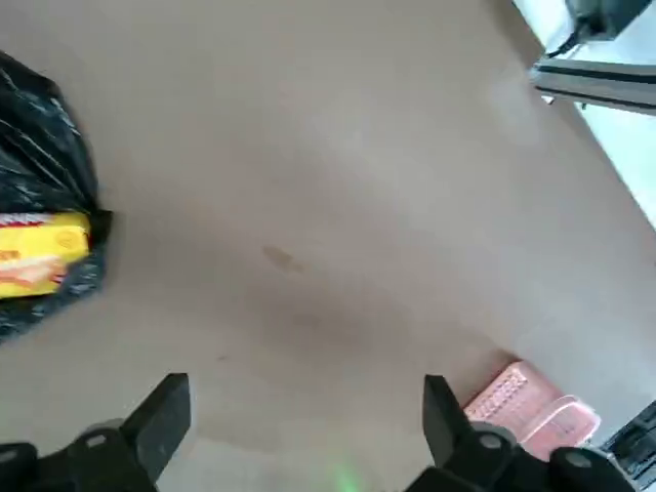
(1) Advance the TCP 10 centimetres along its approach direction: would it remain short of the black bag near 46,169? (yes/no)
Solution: Yes
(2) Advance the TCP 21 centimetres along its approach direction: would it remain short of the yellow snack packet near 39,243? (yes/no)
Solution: Yes
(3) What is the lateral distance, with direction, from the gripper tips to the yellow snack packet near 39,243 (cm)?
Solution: 33.4 centimetres to the left
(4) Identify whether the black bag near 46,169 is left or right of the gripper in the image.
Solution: Left
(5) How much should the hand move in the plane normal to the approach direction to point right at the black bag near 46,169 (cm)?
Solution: 30.8 centimetres to the left; 10.5 centimetres up
